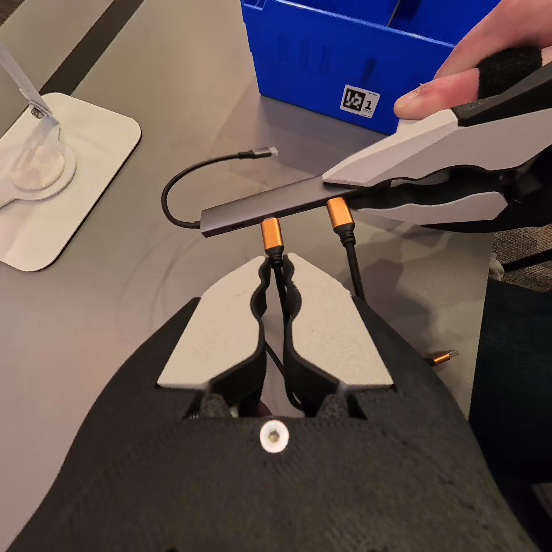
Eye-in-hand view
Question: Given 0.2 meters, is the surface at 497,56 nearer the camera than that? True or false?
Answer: true

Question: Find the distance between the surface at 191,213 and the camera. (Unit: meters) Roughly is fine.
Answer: 0.27 meters

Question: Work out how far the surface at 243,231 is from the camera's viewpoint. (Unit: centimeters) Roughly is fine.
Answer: 27 centimeters

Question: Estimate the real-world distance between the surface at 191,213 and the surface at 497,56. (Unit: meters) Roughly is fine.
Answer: 0.26 meters

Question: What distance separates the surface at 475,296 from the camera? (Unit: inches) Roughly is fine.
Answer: 9 inches

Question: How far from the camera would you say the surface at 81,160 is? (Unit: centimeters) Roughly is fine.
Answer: 29 centimeters

